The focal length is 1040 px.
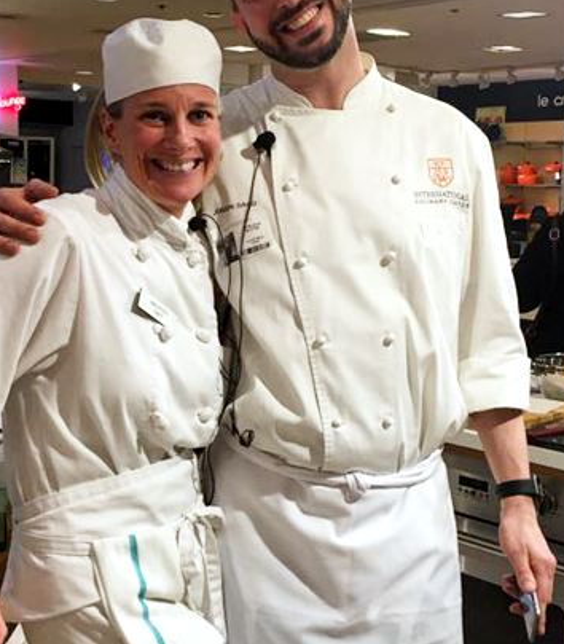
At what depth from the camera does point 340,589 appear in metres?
1.54

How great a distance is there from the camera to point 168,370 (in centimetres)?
138

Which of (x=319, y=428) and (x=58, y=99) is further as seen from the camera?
(x=58, y=99)

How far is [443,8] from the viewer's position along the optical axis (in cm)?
783

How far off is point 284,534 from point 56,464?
0.37 metres

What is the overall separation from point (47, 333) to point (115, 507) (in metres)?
0.24

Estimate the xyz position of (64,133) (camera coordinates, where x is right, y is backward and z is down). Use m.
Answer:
(-3.94, -18.46, -3.42)

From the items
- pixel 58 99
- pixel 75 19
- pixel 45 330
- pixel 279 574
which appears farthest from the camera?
pixel 58 99

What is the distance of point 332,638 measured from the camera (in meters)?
1.54

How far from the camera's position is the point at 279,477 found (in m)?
1.54

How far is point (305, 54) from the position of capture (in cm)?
152

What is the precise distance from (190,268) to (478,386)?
1.73ft

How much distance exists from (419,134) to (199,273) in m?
0.43

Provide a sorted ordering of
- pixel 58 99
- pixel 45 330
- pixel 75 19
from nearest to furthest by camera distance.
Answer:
pixel 45 330, pixel 75 19, pixel 58 99

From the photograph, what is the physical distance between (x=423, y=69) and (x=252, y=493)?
11.3m

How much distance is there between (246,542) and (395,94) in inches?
29.2

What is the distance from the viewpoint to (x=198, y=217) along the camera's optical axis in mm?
1530

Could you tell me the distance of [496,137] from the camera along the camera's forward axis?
532 inches

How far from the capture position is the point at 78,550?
4.35 ft

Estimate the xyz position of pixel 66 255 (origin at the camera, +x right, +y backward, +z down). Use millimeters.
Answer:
(-276, -1310, -84)

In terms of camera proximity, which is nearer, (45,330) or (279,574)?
(45,330)

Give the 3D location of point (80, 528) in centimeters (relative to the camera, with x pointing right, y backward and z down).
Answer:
(-26, -133, 26)

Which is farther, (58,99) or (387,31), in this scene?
(58,99)
